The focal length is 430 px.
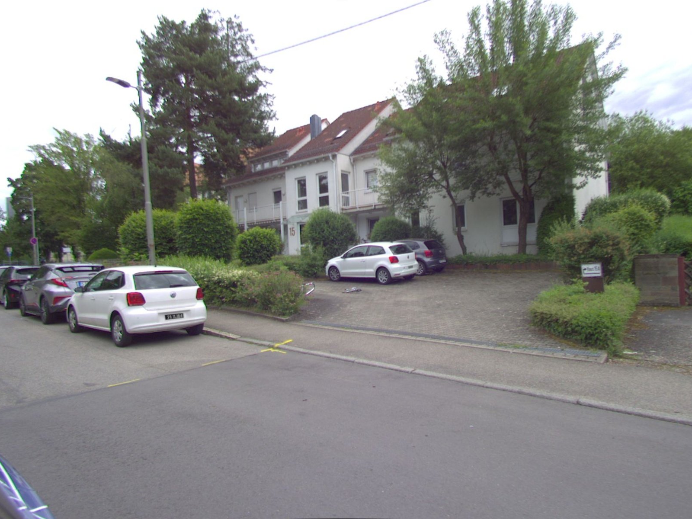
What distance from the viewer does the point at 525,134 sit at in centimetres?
1689

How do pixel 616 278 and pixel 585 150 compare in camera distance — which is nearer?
pixel 616 278

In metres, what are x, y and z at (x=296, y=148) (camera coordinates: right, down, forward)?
(-3.02, -6.62, 26.55)

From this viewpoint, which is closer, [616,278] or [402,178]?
[616,278]

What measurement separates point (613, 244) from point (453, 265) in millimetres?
4124

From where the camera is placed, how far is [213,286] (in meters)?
9.57

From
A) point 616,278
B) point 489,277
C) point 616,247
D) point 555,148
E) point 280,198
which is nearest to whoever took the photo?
point 616,278

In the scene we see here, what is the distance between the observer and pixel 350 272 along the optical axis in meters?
11.1

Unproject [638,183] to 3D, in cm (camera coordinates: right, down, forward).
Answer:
(787, -199, 1164)

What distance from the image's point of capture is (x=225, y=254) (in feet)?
37.5

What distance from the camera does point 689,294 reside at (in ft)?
21.1

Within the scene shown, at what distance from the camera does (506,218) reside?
1925cm

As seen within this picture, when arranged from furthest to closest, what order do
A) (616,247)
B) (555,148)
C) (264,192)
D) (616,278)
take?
(264,192)
(555,148)
(616,247)
(616,278)

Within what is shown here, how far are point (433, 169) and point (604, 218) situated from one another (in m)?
11.9

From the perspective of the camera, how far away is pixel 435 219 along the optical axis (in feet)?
56.3

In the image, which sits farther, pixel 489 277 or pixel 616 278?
pixel 489 277

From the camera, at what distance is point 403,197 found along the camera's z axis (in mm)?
20849

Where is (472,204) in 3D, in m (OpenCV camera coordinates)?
(5.89, -2.51, 20.17)

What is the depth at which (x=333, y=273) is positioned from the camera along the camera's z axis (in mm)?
11252

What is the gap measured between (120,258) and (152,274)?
0.67m

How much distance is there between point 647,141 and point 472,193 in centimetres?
3130

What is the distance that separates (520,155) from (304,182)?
14.1 metres

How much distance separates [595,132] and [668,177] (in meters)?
2.86
